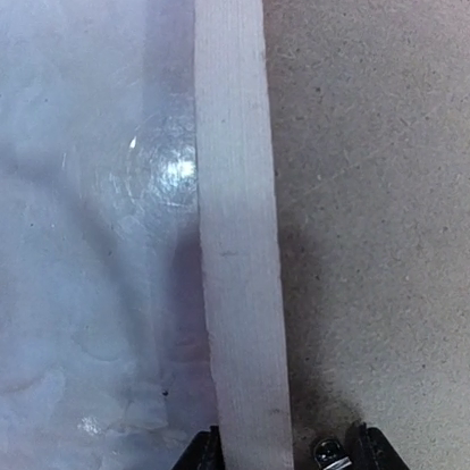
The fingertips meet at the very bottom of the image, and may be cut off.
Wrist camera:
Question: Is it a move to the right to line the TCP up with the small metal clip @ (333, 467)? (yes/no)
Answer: yes

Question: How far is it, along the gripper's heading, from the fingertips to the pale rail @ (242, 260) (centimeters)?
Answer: 1.5 centimeters

